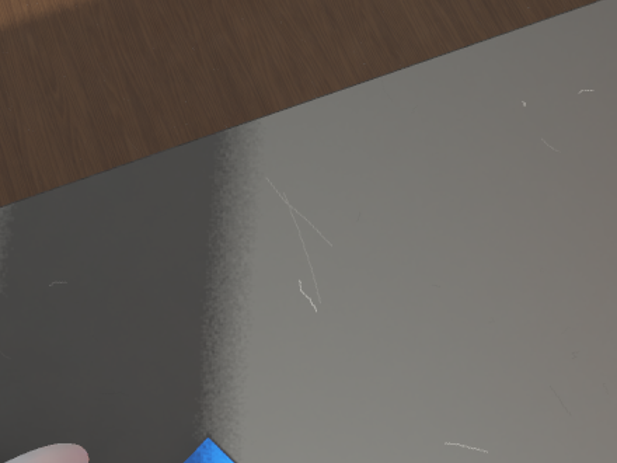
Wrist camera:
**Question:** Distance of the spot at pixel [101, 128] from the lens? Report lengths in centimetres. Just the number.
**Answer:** 139.7

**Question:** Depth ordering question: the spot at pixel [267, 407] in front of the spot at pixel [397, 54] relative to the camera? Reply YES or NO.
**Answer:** YES

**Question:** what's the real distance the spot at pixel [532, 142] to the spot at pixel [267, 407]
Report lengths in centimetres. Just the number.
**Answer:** 21.3

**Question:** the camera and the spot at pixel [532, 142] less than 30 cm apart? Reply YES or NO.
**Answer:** NO

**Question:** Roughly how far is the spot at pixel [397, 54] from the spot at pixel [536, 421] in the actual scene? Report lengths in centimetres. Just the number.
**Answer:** 112.9

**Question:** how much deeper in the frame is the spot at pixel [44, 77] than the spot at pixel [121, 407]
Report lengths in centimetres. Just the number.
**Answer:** 101.1

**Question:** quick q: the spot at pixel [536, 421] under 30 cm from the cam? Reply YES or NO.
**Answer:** NO

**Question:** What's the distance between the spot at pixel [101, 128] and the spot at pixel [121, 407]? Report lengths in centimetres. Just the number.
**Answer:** 104.6

